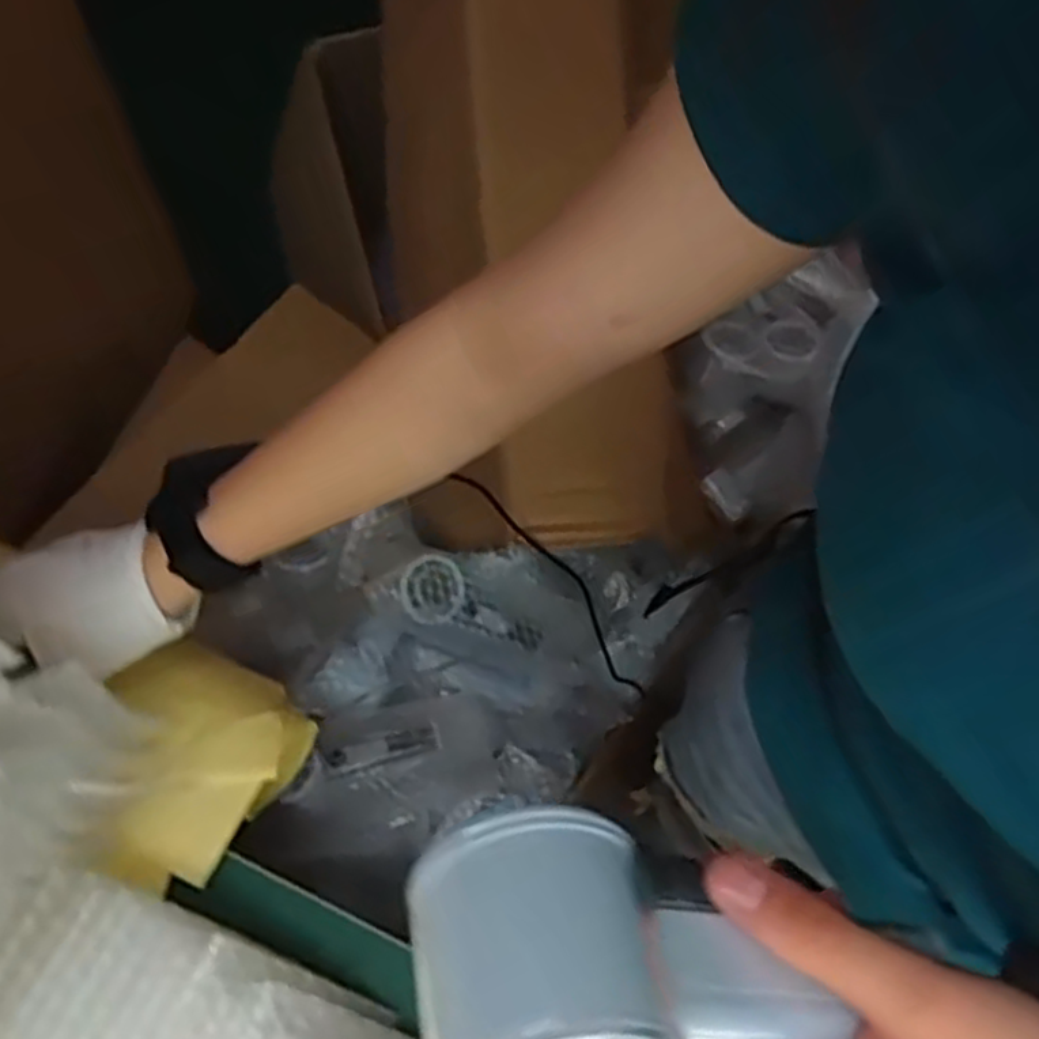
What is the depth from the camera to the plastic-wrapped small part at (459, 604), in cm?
78.2
